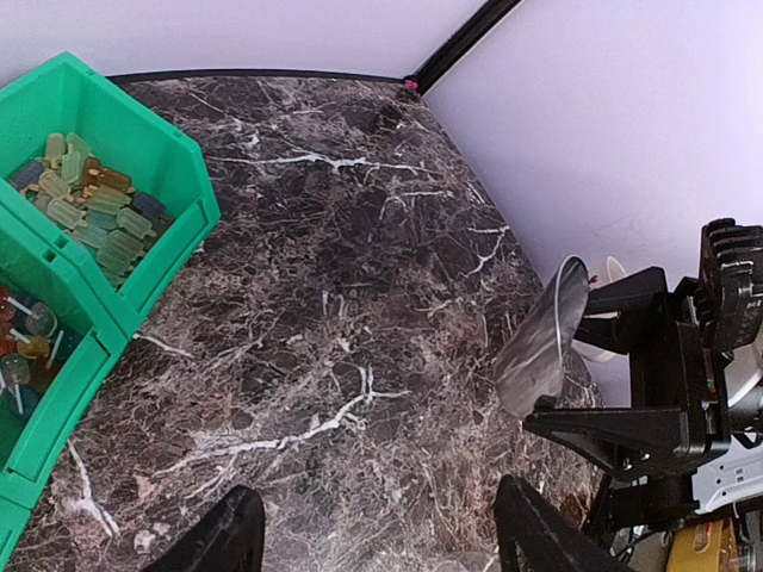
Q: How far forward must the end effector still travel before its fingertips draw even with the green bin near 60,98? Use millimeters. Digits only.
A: 200
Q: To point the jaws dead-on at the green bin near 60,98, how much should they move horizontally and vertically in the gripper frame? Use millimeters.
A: left 241; up 128
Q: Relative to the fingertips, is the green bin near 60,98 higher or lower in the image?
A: higher
